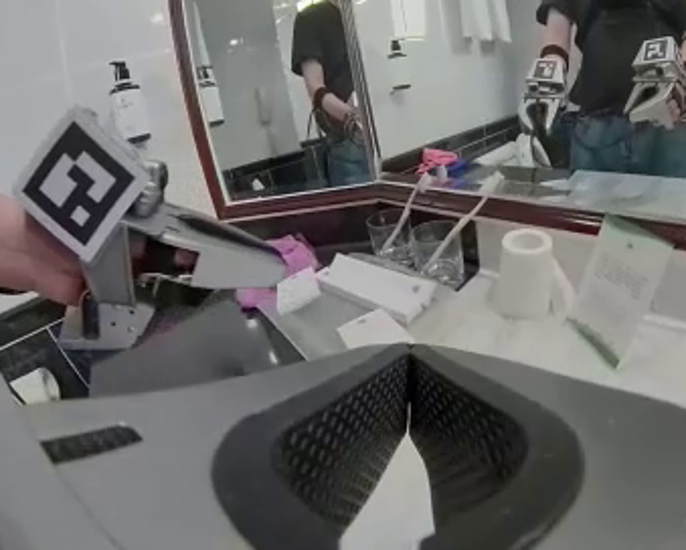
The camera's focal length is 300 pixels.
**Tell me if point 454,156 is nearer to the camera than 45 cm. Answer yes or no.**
No.

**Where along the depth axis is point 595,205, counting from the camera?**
28.0 cm.

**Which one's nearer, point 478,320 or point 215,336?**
Point 478,320.

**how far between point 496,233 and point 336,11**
49.2 cm.

